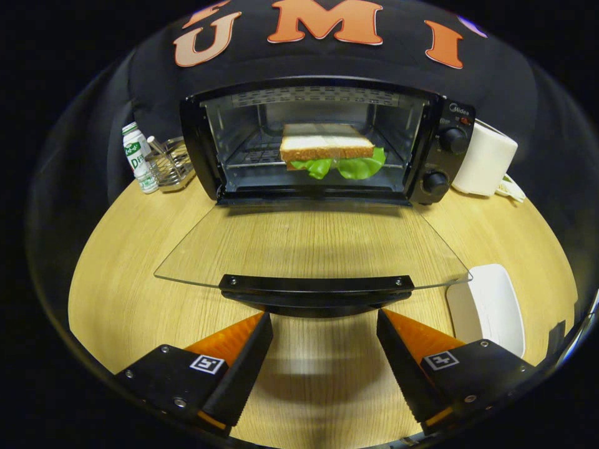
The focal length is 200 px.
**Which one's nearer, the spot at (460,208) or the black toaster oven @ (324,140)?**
The black toaster oven @ (324,140).

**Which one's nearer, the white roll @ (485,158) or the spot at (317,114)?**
The white roll @ (485,158).

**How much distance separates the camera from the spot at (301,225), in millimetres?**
About 251 millimetres.

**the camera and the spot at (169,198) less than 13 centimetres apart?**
No.

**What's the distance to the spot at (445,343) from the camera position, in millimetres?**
About 70 millimetres.

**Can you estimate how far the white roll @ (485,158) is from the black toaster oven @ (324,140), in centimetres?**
About 28.0 centimetres.

